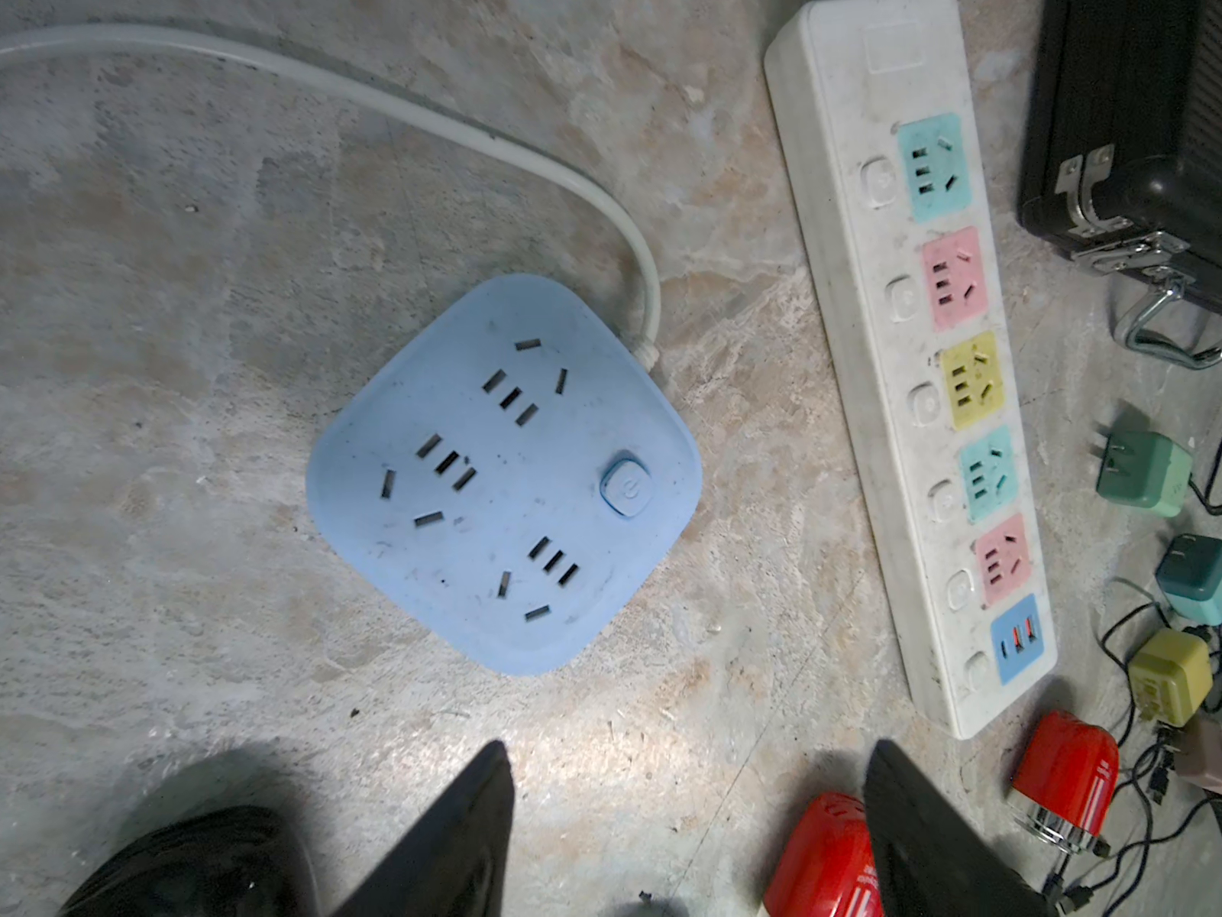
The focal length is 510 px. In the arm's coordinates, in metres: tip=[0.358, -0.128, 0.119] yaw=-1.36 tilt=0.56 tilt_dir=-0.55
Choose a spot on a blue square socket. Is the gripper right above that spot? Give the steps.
Blue square socket: pixel (505, 477)
Where the gripper would land: (592, 616)
Offset right in the picture ≈ -0.026 m
Offset up in the picture ≈ 0.043 m
Picture right, in the arm's axes = (cos(yaw), sin(yaw)) = (cos(-1.36), sin(-1.36)) = (0.209, -0.978)
Picture up, in the arm's axes = (-sin(yaw), cos(yaw)) = (0.978, 0.209)
Move = offset right * picture right + offset up * picture up = -0.026 * (0.209, -0.978) + 0.043 * (0.978, 0.209) = (0.037, 0.034) m
New position = tip + move = (0.358, -0.128) + (0.037, 0.034) = (0.395, -0.094) m
Distance to move = sqrt(0.037^2 + 0.034^2) = 0.050 m
Lined up (within 0.02 m)? 0.050 >= 0.02, so no
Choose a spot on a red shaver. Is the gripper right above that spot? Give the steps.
Red shaver: pixel (822, 857)
Where the gripper would land: (592, 616)
Offset right in the picture ≈ 0.105 m
Offset up in the picture ≈ -0.123 m
Picture right, in the arm's axes = (cos(yaw), sin(yaw)) = (cos(-1.36), sin(-1.36)) = (0.209, -0.978)
Picture up, in the arm's axes = (-sin(yaw), cos(yaw)) = (0.978, 0.209)
Move = offset right * picture right + offset up * picture up = 0.105 * (0.209, -0.978) + (-0.123) * (0.978, 0.209) = (-0.098, -0.128) m
New position = tip + move = (0.358, -0.128) + (-0.098, -0.128) = (0.260, -0.256) m
Distance to move = sqrt((-0.098)^2 + (-0.128)^2) = 0.161 m
Lined up (within 0.02 m)? 0.161 >= 0.02, so no
